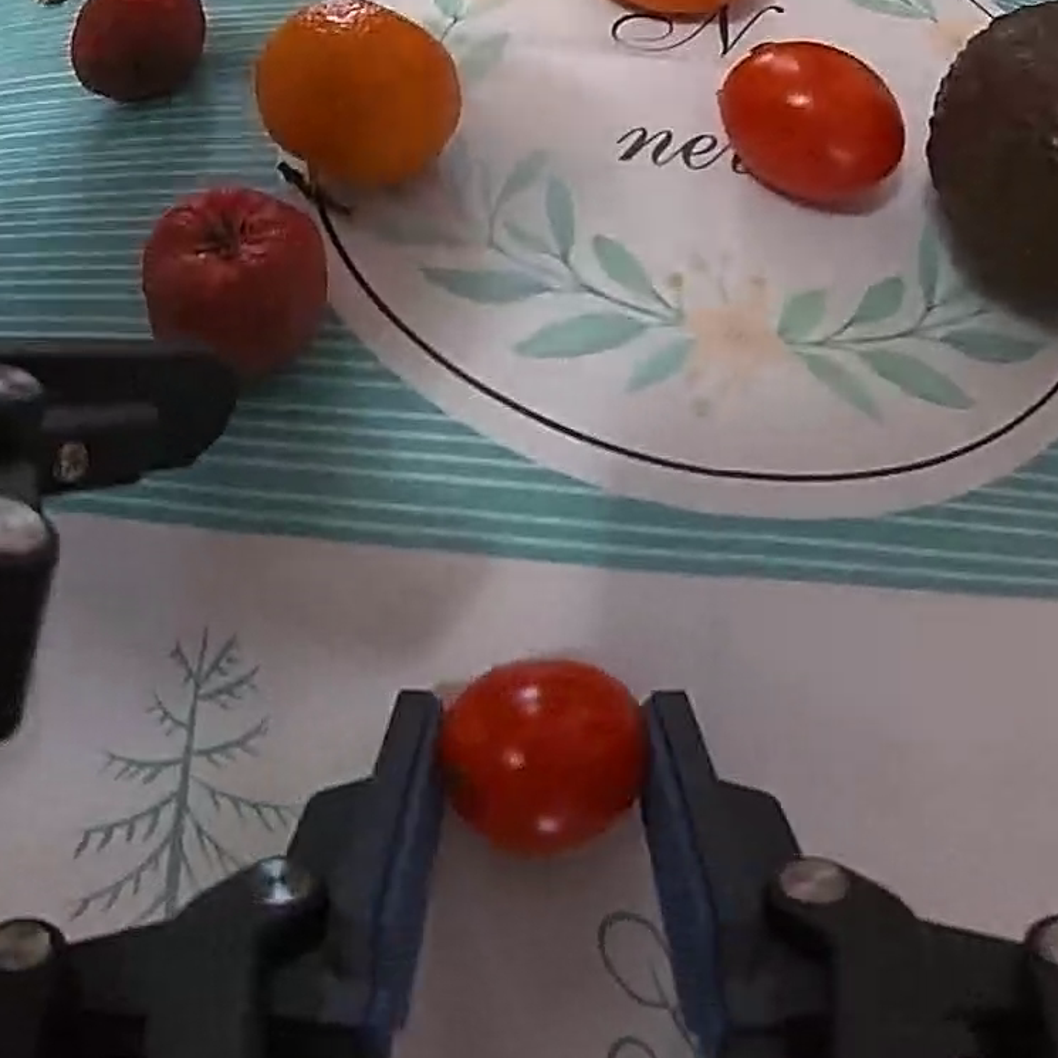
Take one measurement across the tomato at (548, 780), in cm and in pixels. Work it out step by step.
True size ≈ 2.6 cm
Endpoints: (529, 661), (560, 852)
Apparent size = √((560 − 529)² + (852 − 661)²) = 193 px
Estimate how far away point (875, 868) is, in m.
0.120
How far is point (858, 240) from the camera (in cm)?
16.4
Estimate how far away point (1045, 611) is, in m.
0.135
